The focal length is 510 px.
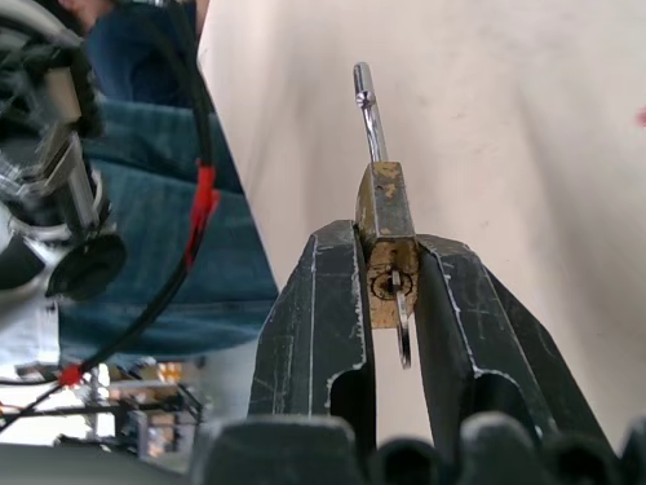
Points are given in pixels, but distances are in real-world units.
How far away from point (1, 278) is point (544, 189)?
352 mm

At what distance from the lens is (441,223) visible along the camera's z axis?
159 mm

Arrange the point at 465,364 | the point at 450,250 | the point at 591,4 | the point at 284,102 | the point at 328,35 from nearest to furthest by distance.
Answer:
the point at 465,364 → the point at 450,250 → the point at 591,4 → the point at 328,35 → the point at 284,102

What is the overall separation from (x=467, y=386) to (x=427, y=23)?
0.465 feet

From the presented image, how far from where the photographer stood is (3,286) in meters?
0.349

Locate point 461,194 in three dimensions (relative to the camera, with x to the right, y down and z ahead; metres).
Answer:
(0.041, -0.014, 0.150)

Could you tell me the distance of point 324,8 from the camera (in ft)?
0.838

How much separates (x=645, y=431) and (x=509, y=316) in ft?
0.068

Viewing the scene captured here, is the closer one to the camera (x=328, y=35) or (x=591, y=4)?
(x=591, y=4)

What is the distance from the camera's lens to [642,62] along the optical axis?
9.8cm

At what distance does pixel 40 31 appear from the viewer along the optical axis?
0.215 meters

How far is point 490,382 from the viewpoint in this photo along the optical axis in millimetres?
63

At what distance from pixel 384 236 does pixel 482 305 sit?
2.3cm

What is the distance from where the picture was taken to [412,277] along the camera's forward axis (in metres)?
0.093

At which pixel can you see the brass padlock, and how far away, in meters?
[385, 212], 0.095 meters

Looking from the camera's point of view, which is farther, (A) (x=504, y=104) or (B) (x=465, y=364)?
(A) (x=504, y=104)

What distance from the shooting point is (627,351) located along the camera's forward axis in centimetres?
9.8

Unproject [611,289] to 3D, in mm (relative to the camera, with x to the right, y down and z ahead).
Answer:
(59, 10, 102)

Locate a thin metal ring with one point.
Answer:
[403, 335]
